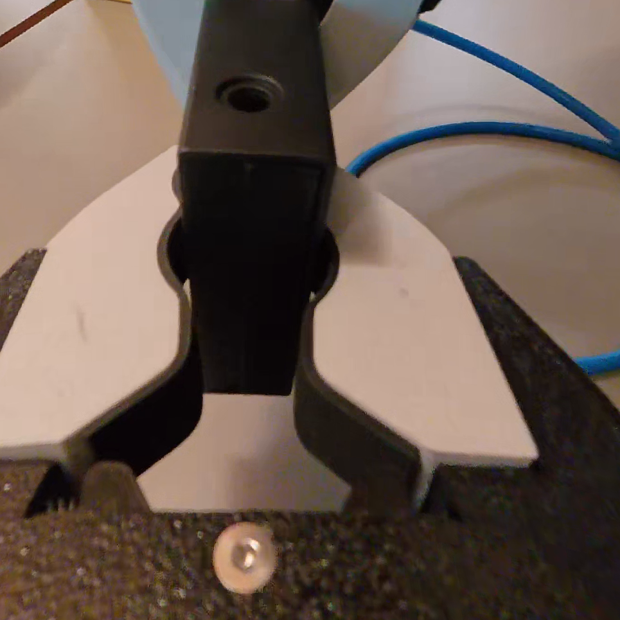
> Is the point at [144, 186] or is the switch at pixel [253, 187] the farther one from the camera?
point at [144, 186]
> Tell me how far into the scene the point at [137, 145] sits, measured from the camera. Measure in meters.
0.291
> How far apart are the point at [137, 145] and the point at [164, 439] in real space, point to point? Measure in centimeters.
26.0
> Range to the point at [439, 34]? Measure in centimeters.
31.8
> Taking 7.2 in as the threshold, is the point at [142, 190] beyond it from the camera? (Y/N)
N
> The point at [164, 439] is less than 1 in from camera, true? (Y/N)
N
